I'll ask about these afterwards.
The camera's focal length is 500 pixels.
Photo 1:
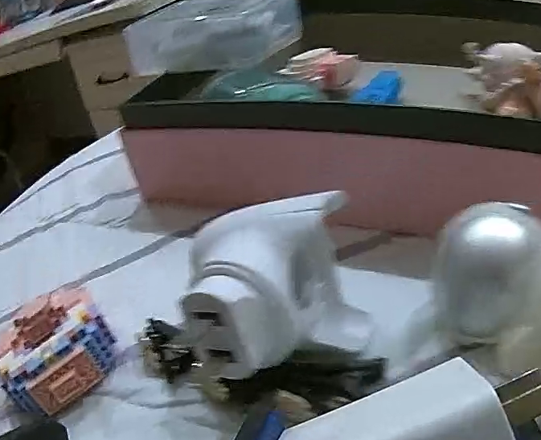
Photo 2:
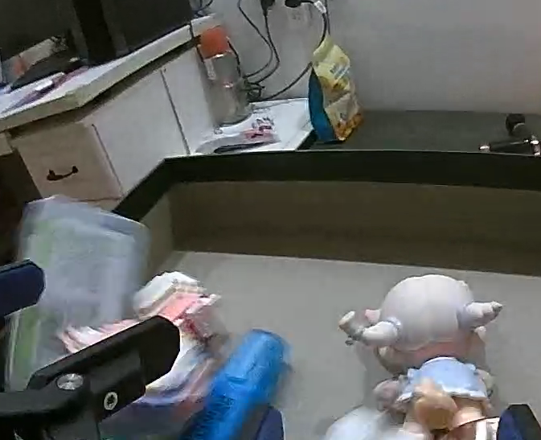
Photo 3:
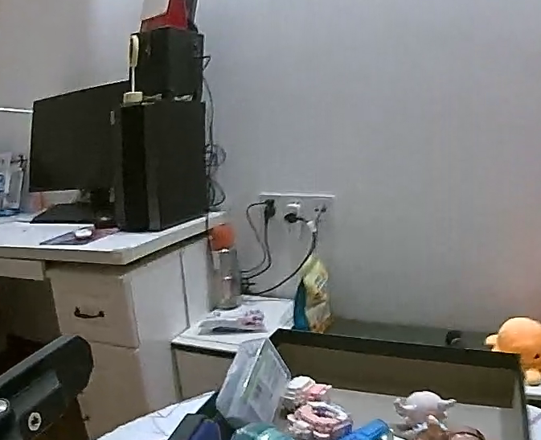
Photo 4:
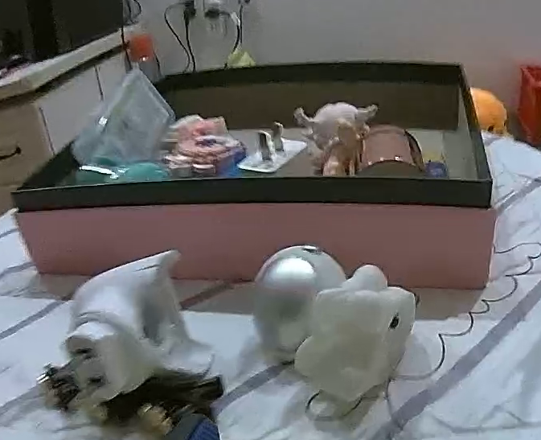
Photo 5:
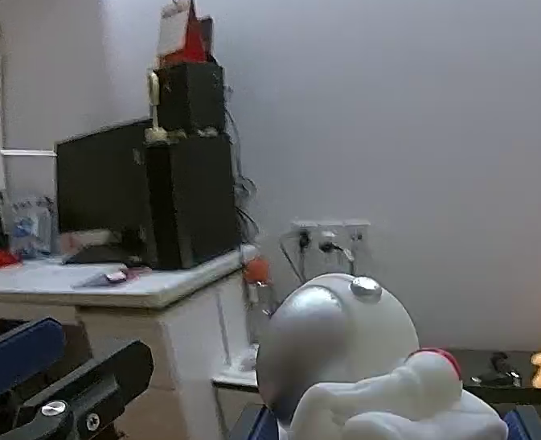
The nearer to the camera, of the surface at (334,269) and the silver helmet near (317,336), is the silver helmet near (317,336).
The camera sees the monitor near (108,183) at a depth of 1.69 meters.
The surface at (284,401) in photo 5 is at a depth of 0.11 meters.
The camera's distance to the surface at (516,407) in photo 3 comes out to 0.41 meters.
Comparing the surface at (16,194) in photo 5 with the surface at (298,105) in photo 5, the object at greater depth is the surface at (16,194) in photo 5.
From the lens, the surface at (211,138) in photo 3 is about 1.66 meters away.
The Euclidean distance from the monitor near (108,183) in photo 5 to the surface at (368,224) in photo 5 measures 0.91 meters.
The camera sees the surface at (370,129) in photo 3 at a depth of 1.44 meters.
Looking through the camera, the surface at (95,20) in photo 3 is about 1.81 meters away.
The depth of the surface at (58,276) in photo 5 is 1.58 meters.
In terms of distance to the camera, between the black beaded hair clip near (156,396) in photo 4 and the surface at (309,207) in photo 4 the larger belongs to the surface at (309,207) in photo 4.
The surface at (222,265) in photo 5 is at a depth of 1.43 meters.
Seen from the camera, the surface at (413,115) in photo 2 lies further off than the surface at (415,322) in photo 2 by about 1.01 meters.
